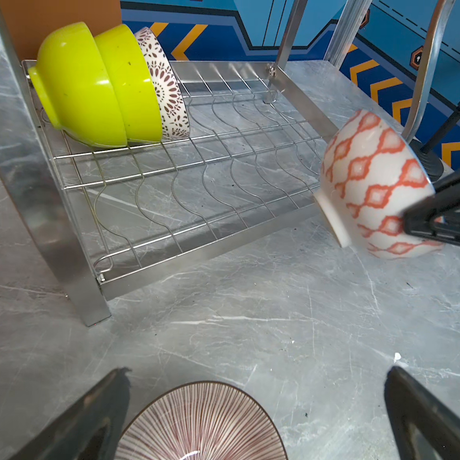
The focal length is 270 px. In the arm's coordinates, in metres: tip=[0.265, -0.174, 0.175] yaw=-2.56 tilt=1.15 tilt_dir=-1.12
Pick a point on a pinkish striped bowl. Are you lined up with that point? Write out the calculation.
Pinkish striped bowl: at (203, 429)
Where the gripper would land, going straight down: (209, 418)
Offset right in the picture ≈ -0.002 m
Offset up in the picture ≈ -0.006 m
Picture right, in the arm's axes = (cos(yaw), sin(yaw)) = (cos(-2.56), sin(-2.56)) = (-0.836, -0.549)
Picture up, in the arm's axes = (-sin(yaw), cos(yaw)) = (0.549, -0.836)
Move = offset right × picture right + offset up × picture up = -0.002 × (-0.836, -0.549) + (-0.006) × (0.549, -0.836) = (-0.002, 0.006) m
Target = tip + move = (0.265, -0.174) + (-0.002, 0.006) = (0.263, -0.168) m
Length of the move = √((-0.002)² + 0.006²) = 0.006 m
Lined up (within 0.02 m)? 0.006 < 0.02, so yes
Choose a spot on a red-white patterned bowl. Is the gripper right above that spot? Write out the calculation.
Red-white patterned bowl: at (375, 184)
Where the gripper would land, going straight down: (209, 418)
Offset right in the picture ≈ 0.072 m
Offset up in the picture ≈ 0.104 m
Picture right, in the arm's axes = (cos(yaw), sin(yaw)) = (cos(-2.56), sin(-2.56)) = (-0.836, -0.549)
Picture up, in the arm's axes = (-sin(yaw), cos(yaw)) = (0.549, -0.836)
Move = offset right × picture right + offset up × picture up = 0.072 × (-0.836, -0.549) + 0.104 × (0.549, -0.836) = (-0.003, -0.126) m
Target = tip + move = (0.265, -0.174) + (-0.003, -0.126) = (0.262, -0.300) m
Length of the move = √((-0.003)² + (-0.126)²) = 0.126 m
Lined up (within 0.02 m)? 0.126 ≥ 0.02, so no
